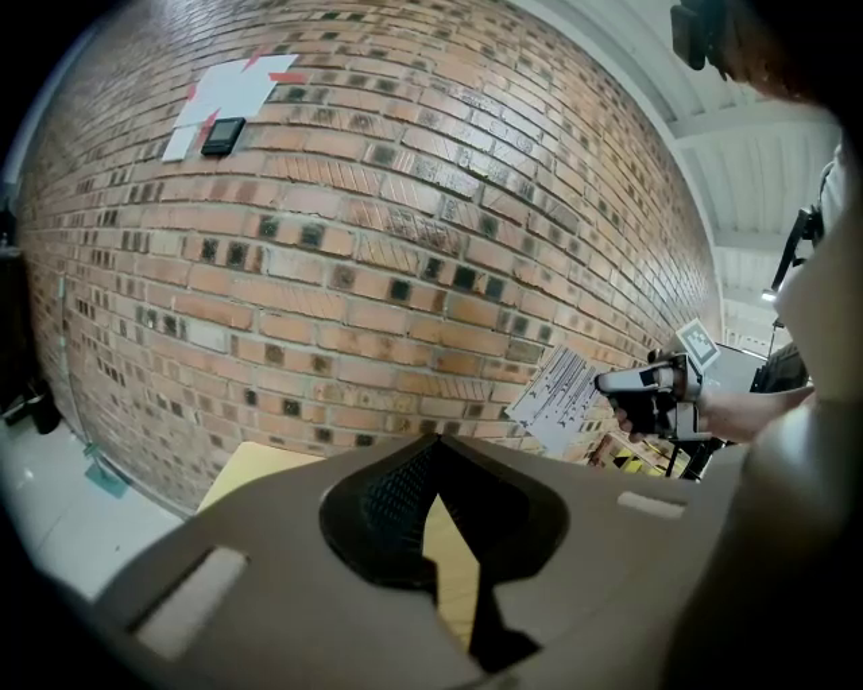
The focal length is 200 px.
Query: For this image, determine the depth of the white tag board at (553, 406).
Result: ~23.8 centimeters
